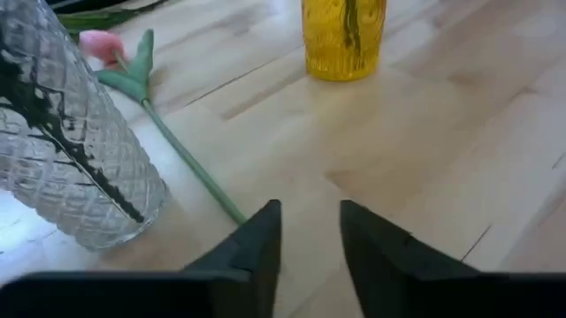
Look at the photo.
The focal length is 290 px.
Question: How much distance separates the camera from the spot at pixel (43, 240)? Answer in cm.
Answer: 15.9 centimeters.

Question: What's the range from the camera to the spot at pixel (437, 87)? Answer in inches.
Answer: 8.4 inches.

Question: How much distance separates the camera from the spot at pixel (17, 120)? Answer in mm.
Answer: 103 millimeters.

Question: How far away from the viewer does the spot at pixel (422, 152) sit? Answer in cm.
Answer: 17.2 centimeters.

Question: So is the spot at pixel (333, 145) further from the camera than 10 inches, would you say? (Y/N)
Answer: N.

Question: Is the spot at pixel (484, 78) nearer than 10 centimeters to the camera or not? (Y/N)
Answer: N.

